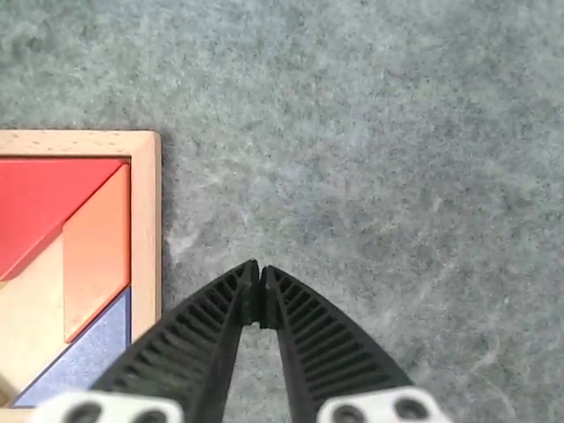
farther of the tray located at (147, 231) and the spot at pixel (231, 310):
the tray located at (147, 231)
the spot at pixel (163, 373) depth (from camera):
3.3 in
farther object (the spot at pixel (231, 32) | the spot at pixel (404, 381)):
the spot at pixel (231, 32)
distance from camera to the spot at pixel (494, 79):
7.0 in
the spot at pixel (3, 336) z-depth:
6.4 in
Euclidean distance the tray located at (147, 231) to the spot at pixel (163, 373):
3.5 in
the spot at pixel (375, 241) camera range:
6.8 in
